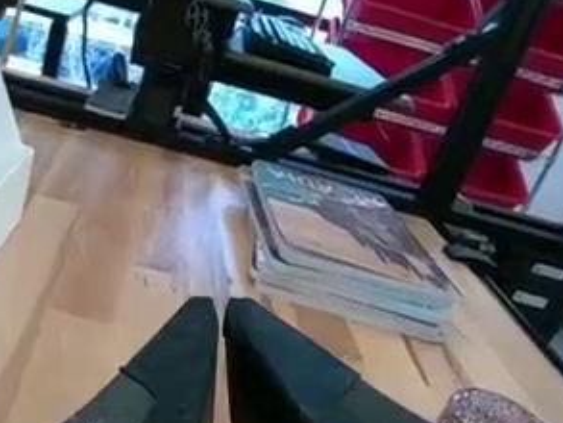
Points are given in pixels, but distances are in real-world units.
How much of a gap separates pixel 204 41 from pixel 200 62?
25 millimetres

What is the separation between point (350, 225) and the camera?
0.587 metres

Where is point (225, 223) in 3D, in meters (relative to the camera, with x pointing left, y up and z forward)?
(0.050, -0.011, 0.540)

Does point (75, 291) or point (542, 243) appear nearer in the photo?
point (75, 291)

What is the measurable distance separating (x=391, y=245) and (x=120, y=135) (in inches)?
12.22

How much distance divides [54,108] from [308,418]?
663mm

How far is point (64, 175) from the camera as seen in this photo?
51.6 cm

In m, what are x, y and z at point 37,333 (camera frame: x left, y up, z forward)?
(0.136, -0.069, 0.330)

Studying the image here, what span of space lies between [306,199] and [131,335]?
294 mm

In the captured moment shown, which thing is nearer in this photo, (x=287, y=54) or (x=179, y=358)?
(x=179, y=358)

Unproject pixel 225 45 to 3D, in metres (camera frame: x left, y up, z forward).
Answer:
(0.066, 0.191, 0.718)

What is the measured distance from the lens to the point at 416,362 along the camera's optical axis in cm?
44.1

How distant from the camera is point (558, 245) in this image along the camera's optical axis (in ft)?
2.920

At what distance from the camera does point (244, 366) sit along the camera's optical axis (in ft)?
0.294

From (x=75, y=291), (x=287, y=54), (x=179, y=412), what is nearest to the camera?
(x=179, y=412)

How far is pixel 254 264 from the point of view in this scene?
495 millimetres

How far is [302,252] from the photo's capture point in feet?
1.642

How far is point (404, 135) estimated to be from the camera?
3.158ft

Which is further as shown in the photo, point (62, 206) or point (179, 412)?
point (62, 206)

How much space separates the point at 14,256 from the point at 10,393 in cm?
12.4

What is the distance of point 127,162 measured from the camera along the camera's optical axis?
23.22 inches

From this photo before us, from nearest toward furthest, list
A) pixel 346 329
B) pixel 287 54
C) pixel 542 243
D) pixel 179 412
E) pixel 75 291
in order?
pixel 179 412 → pixel 75 291 → pixel 346 329 → pixel 287 54 → pixel 542 243

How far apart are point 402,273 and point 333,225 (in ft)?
0.261
